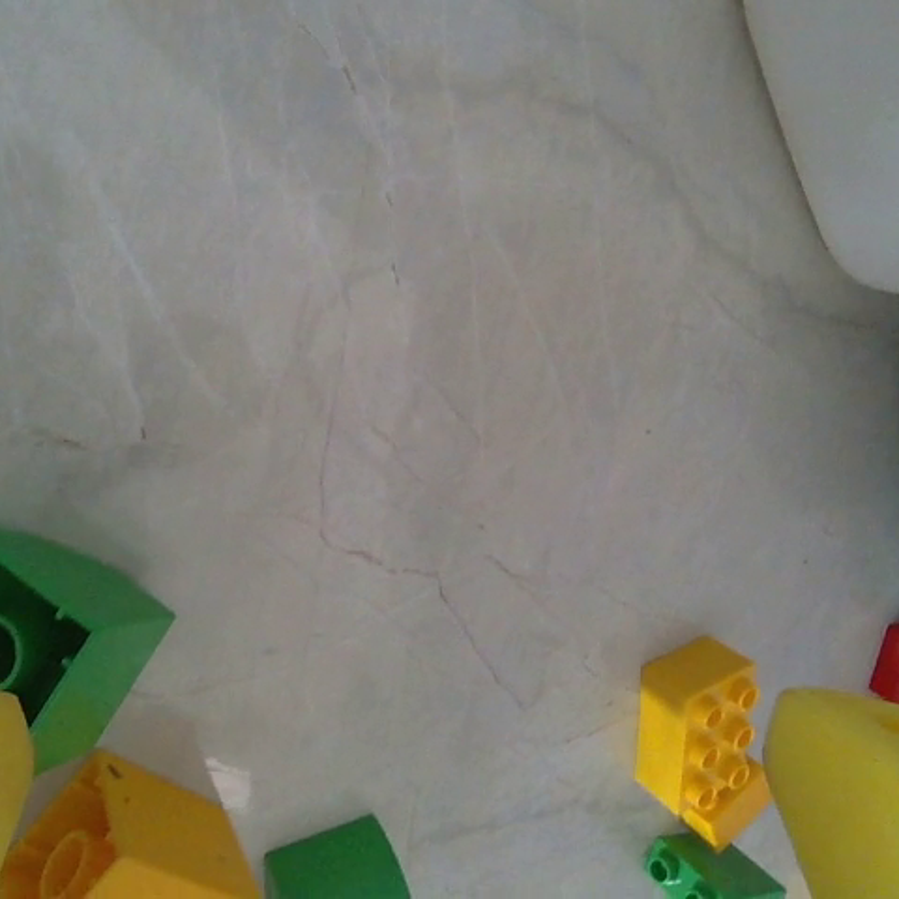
Operator: Which direction, right or left in the image, do you nudge the yellow brick at x=693, y=766 to move it farther from the green lego at x=23, y=617?
Robot: Right.
Operator: Which edge should a side-to-side scan start from, left or right, if the yellow brick at x=693, y=766 is meant to come ahead of the green lego at x=23, y=617?
Robot: Right.
Operator: Moving sideways at a steady speed, the green brick at x=686, y=866 would exit the picture slowest by heading which way, left or right?
Robot: Left.
